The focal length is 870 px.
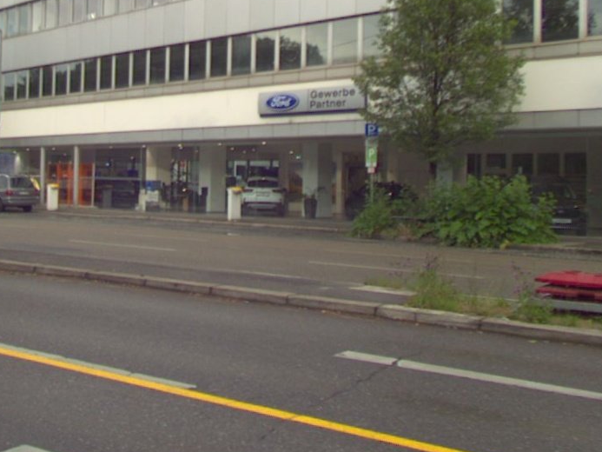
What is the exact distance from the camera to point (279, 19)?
107ft

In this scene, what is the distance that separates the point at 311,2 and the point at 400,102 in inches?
212

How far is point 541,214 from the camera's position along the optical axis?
24239 mm

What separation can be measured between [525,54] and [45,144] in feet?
82.5

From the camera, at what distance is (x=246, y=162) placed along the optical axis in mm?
57338

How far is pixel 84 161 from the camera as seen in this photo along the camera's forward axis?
4703cm

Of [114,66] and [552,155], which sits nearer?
[552,155]

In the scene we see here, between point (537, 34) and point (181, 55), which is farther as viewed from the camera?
point (181, 55)

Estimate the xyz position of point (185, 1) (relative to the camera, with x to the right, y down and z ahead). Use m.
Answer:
(-4.84, -9.30, 36.16)

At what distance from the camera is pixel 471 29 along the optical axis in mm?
24260

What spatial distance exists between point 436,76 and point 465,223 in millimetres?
4001

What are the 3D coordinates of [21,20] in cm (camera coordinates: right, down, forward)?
(-1612, -1155, 4784)

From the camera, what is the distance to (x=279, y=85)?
32811 mm

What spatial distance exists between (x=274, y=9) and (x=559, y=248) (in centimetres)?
1471

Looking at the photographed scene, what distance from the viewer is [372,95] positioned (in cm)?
2556

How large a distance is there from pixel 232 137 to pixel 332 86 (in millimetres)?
5155

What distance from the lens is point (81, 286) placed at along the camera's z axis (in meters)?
10.6

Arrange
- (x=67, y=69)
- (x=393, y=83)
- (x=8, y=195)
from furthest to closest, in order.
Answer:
(x=67, y=69), (x=8, y=195), (x=393, y=83)

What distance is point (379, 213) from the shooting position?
86.6 feet

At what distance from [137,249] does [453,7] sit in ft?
39.6

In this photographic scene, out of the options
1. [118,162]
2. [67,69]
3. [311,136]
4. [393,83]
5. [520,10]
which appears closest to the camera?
[393,83]

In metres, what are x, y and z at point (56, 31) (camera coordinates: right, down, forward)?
(-12.37, -9.62, 42.41)

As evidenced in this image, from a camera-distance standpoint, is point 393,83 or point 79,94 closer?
point 393,83
